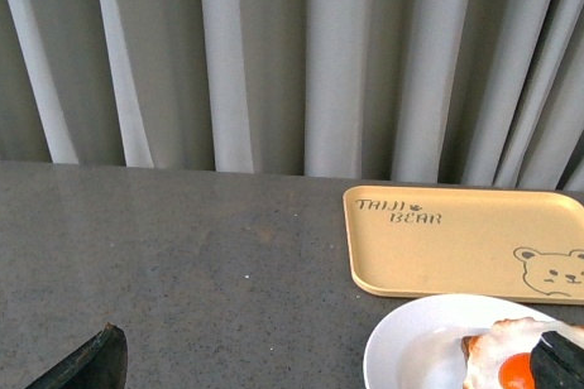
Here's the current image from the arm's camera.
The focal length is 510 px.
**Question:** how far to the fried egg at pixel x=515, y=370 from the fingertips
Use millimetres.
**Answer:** around 319mm

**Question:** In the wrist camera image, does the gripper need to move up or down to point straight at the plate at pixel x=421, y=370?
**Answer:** down

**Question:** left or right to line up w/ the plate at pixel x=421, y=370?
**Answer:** right

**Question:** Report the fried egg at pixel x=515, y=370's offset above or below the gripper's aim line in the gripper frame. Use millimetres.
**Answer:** 197mm down

